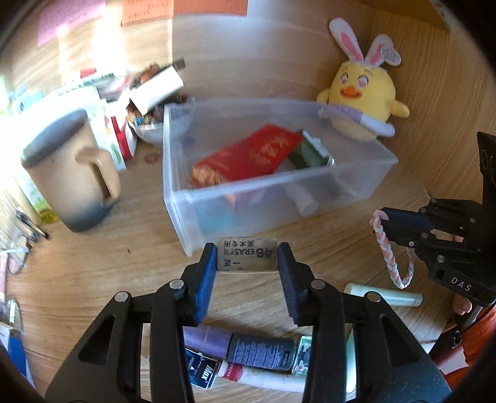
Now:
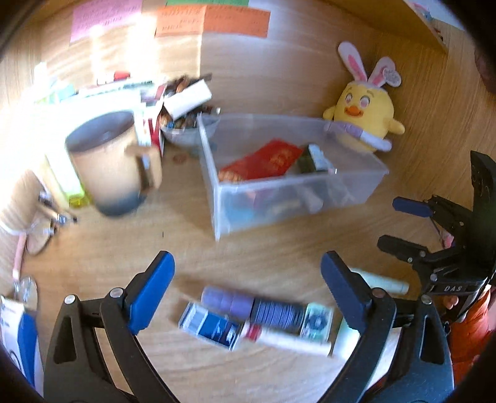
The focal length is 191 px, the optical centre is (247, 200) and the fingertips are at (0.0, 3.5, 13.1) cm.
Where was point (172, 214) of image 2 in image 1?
[139, 226]
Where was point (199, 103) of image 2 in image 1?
[168, 93]
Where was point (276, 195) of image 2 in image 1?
[261, 197]
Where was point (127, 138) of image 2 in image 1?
[76, 144]
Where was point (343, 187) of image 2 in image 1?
[342, 181]
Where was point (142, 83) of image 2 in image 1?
[102, 78]
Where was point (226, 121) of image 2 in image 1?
[203, 110]
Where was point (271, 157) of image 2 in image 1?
[261, 147]
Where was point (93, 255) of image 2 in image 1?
[63, 274]
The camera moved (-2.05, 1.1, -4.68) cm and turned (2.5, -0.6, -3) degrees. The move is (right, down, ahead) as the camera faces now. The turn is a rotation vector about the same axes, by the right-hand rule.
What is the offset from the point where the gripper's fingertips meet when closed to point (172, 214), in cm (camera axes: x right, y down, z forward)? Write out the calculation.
In image 1: (139, 226)
Lens distortion: too large to triangulate
Depth ~ 22.6 cm
Right of the camera ~ -9.5 cm
Down from the camera ~ 1.8 cm
From the fingertips = (right, down, depth) - fingertips = (-9.5, 1.8, 22.6) - (0.0, 3.5, 13.1) = (-9.5, -1.7, 9.5) cm
Is that point where the fingertips would close? no
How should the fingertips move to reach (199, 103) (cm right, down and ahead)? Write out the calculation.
In image 1: (168, 93)
Lens distortion: too large to triangulate
Depth ~ 27.4 cm
Right of the camera ~ -7.9 cm
Down from the camera ~ -15.8 cm
From the fingertips = (right, down, depth) - fingertips = (-7.9, -15.8, 27.4) - (0.0, 3.5, 13.1) = (-7.9, -19.3, 14.3) cm
Is that point where the fingertips would close? no
